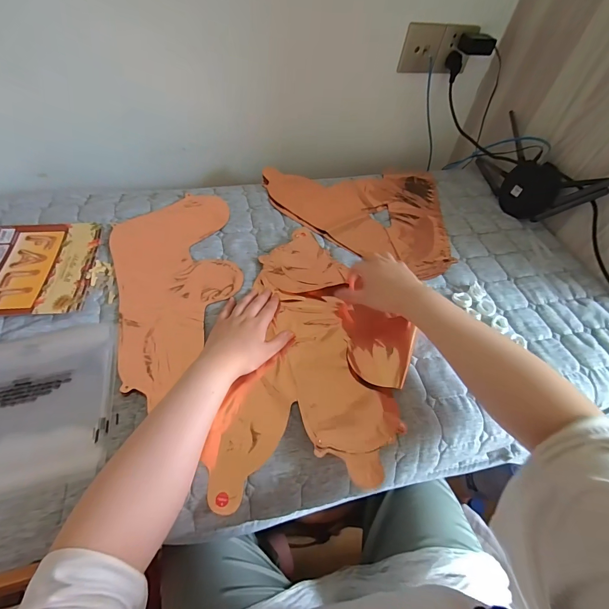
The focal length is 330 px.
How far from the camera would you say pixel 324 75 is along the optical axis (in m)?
0.75

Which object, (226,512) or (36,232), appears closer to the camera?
(226,512)

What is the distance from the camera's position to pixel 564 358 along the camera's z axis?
1.692ft

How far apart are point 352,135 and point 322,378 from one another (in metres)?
0.63

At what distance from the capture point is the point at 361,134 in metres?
0.81

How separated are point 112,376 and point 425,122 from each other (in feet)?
2.72

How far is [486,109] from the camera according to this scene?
804 millimetres

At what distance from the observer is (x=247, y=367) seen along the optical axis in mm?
454

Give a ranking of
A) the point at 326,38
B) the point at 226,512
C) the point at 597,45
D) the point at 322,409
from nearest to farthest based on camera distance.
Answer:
the point at 226,512 < the point at 322,409 < the point at 597,45 < the point at 326,38

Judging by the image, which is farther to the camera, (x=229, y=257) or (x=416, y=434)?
(x=229, y=257)

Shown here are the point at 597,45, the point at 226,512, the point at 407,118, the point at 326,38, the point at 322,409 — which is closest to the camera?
the point at 226,512

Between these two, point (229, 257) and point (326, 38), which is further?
point (326, 38)

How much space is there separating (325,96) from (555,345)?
69.6 cm

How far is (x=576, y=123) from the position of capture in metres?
0.62

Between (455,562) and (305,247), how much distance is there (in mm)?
565

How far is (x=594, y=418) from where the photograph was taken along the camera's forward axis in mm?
327

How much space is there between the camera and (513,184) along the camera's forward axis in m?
0.71

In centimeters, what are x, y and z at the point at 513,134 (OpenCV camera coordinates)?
(47.0, -38.2, 74.4)

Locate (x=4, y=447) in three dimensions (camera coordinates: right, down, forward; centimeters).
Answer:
(-34.8, 16.6, 38.2)

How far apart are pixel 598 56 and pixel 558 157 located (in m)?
0.16

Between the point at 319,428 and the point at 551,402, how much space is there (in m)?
0.26

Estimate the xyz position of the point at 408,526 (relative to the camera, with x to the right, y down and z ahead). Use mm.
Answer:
(176, 376, 559)

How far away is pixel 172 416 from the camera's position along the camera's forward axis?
1.239 feet
